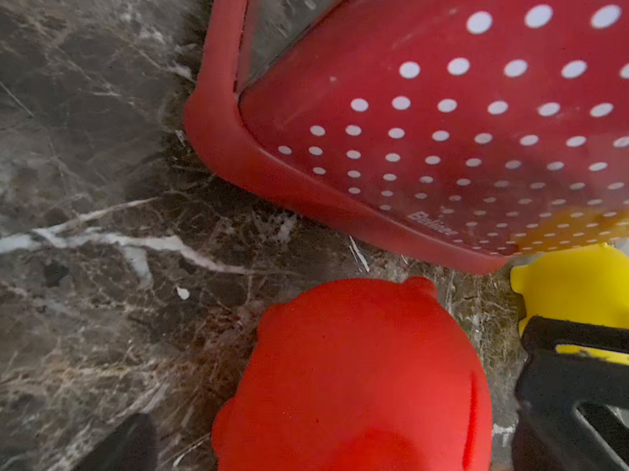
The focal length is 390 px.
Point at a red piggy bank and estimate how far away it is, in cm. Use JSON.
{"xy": [355, 424], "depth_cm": 11.9}
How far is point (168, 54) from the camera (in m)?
0.199
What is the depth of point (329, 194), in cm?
20.4
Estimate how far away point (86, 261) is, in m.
0.158
